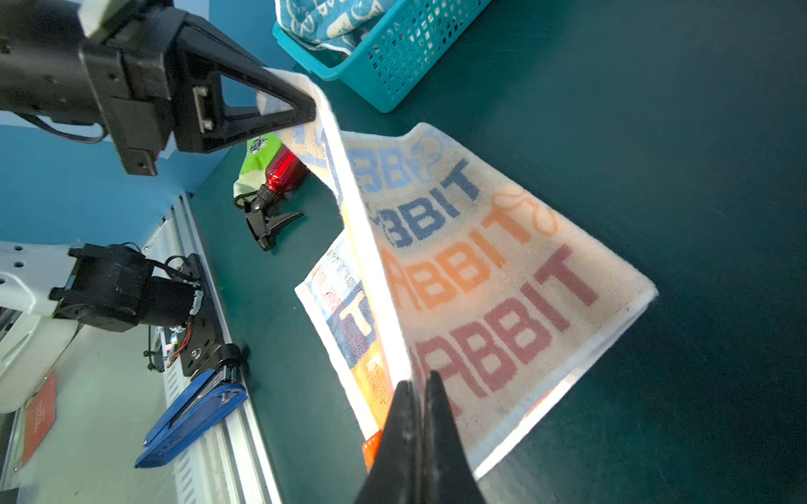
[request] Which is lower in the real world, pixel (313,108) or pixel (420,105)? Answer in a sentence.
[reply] Of pixel (313,108) and pixel (420,105), pixel (420,105) is lower.
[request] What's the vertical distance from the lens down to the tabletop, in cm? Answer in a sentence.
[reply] The camera is 25.0 cm above the tabletop.
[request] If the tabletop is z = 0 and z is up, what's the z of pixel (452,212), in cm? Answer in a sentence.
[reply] Pixel (452,212) is 1.9 cm above the tabletop.
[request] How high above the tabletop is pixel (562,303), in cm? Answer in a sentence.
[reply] Relative to the tabletop, the height of pixel (562,303) is 1.7 cm.
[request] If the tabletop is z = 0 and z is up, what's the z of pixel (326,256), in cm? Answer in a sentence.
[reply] Relative to the tabletop, the height of pixel (326,256) is 0.0 cm.
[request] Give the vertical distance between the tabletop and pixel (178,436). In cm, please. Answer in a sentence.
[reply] Relative to the tabletop, the height of pixel (178,436) is 2.7 cm.
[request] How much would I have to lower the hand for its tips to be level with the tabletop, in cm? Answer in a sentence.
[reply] The fingertips are 15.5 cm off the tabletop.
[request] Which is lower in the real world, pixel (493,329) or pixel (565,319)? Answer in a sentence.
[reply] Of pixel (493,329) and pixel (565,319), pixel (565,319) is lower.
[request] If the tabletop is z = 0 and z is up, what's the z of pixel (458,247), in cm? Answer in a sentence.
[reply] Measured up from the tabletop, pixel (458,247) is at 2.6 cm.
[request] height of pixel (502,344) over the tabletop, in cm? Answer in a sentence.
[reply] Measured up from the tabletop, pixel (502,344) is at 4.3 cm.
